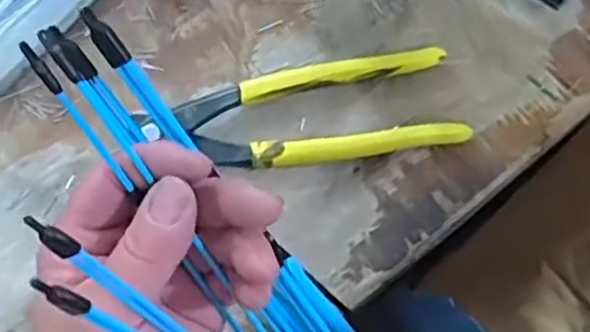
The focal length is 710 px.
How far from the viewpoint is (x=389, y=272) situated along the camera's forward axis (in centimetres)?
33.1

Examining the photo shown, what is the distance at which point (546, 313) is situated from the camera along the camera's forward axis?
647 millimetres

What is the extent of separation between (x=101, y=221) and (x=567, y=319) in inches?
19.98

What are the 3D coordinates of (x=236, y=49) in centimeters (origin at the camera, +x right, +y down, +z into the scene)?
(-3.1, -6.2, 37.1)

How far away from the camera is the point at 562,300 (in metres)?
0.61

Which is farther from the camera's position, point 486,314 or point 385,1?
point 486,314

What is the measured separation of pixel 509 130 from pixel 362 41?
8.6 cm

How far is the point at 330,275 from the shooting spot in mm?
330

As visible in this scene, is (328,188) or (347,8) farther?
(347,8)

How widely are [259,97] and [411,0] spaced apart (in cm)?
10.6

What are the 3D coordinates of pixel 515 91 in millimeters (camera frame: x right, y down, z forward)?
(110, -38, 373)

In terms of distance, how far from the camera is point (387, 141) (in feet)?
1.14

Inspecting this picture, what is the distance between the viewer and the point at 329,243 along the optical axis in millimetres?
336

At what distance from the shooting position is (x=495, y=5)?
39.1cm

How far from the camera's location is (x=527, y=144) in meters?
0.36

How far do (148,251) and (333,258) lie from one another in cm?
12.5

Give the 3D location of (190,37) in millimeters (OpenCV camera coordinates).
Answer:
(-56, -69, 372)

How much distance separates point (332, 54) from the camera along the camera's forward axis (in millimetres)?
377

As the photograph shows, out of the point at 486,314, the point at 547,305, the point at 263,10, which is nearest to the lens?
the point at 263,10

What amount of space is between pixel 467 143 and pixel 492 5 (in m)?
0.08

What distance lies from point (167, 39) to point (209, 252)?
158 mm

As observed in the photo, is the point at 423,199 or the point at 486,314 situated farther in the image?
the point at 486,314

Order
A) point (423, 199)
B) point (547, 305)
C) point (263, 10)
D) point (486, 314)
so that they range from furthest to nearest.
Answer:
1. point (486, 314)
2. point (547, 305)
3. point (263, 10)
4. point (423, 199)
